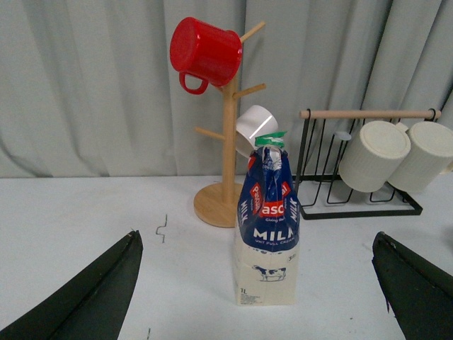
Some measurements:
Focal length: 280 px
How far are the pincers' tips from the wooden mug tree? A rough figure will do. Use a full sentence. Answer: The gap from the gripper tips to the wooden mug tree is around 42 cm.
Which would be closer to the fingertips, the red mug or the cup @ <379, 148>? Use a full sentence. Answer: Between the red mug and the cup @ <379, 148>, the end effector is closest to the red mug.
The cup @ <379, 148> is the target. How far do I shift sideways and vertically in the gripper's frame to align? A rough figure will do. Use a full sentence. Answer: To line the gripper up with the cup @ <379, 148> in its own frame, it should move 21 cm right and 10 cm down.
